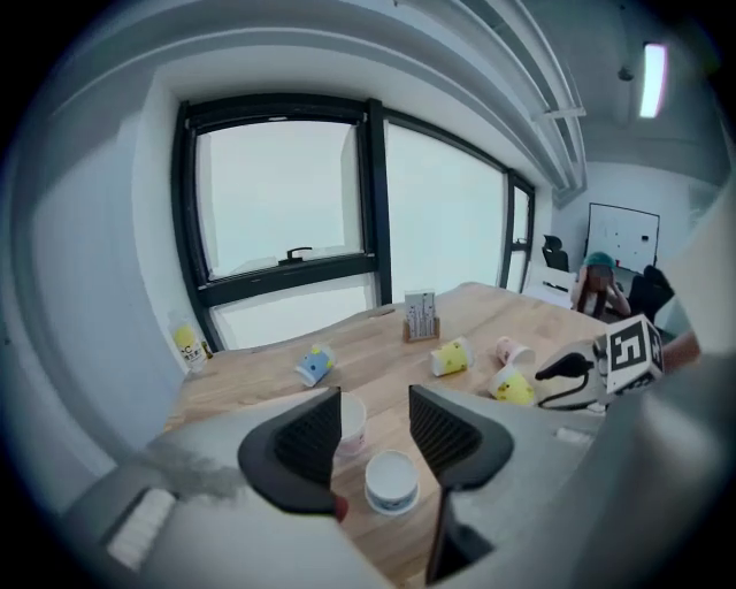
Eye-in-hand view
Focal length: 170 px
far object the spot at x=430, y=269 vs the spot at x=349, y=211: The spot at x=430, y=269.
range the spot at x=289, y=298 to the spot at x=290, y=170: 620 mm.
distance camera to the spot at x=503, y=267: 1685 mm.
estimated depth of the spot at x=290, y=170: 660 mm.
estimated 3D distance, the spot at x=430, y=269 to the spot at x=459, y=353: 934 mm.
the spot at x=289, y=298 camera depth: 811 mm.
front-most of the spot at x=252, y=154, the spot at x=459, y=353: The spot at x=459, y=353.
